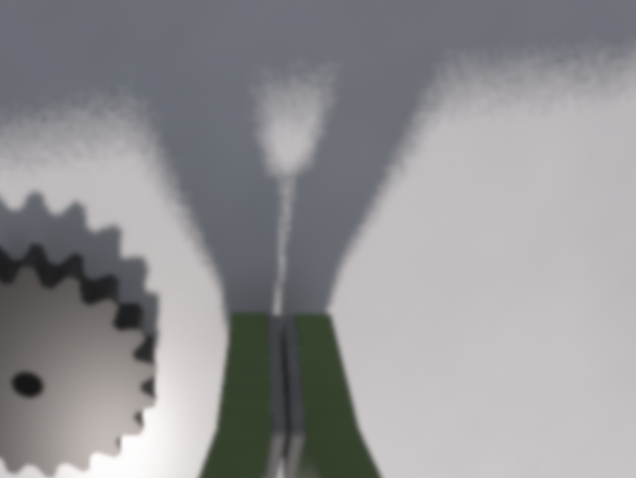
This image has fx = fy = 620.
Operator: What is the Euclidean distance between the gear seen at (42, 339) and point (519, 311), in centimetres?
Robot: Around 9.8 centimeters
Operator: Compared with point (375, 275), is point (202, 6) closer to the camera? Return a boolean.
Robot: True
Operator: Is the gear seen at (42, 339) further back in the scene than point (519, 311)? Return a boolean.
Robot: False
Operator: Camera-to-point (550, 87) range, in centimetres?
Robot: Around 11.3 centimeters
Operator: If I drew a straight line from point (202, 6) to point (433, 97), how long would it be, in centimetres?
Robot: Around 4.3 centimeters
